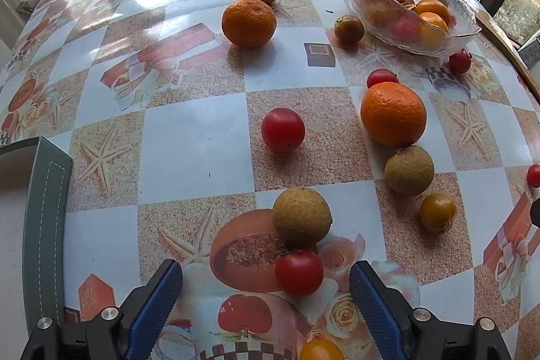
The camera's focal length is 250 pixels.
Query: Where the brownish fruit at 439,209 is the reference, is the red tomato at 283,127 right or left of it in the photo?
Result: Left
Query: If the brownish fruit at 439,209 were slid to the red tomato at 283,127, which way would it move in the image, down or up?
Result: Up
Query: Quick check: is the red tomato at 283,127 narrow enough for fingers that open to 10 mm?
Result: No
